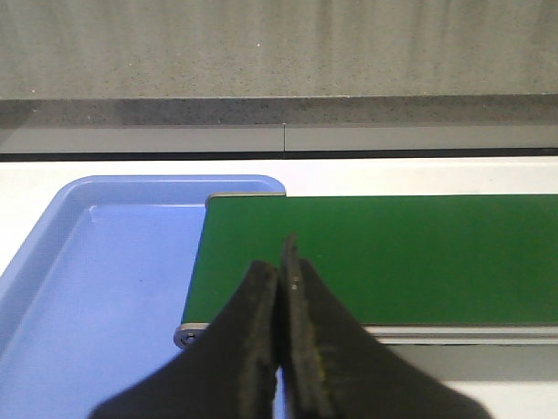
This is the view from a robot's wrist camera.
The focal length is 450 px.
[INFO] the surface at (534, 199) depth estimate: 0.431 metres
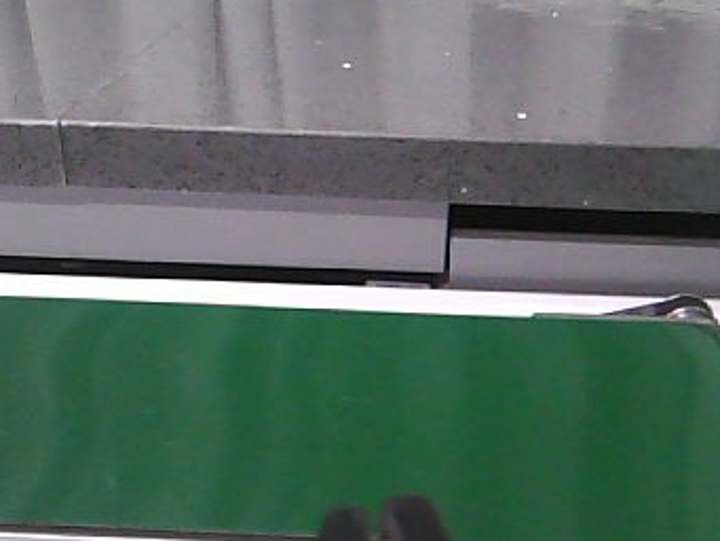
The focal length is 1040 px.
[INFO] the surface at (77, 434) depth estimate: 0.352 metres
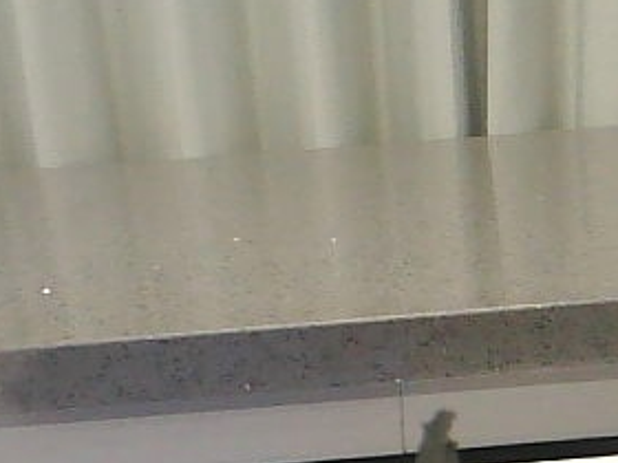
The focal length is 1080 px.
[INFO] the surface at (67, 42) depth estimate: 1.186 metres
